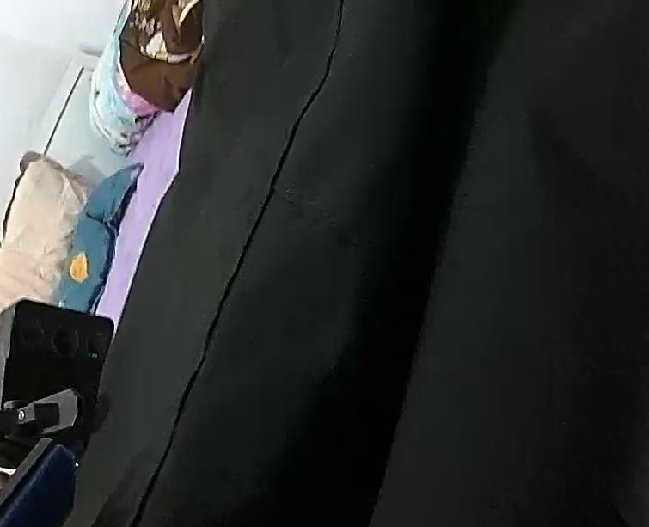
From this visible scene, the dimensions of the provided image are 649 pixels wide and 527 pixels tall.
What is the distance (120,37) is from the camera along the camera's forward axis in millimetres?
1102

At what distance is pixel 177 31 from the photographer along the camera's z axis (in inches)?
33.03

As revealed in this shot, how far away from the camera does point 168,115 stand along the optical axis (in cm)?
122.6

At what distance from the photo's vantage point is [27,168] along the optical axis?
1.547 m

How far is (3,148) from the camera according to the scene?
1.692 m

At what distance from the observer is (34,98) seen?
5.843ft

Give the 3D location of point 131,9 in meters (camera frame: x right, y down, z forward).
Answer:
(-0.440, -0.606, 1.092)

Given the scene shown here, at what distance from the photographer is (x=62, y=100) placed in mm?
1765

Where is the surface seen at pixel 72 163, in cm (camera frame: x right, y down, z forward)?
(-88.7, -36.8, 171.8)

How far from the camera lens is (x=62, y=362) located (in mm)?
301

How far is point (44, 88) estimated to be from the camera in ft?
5.918
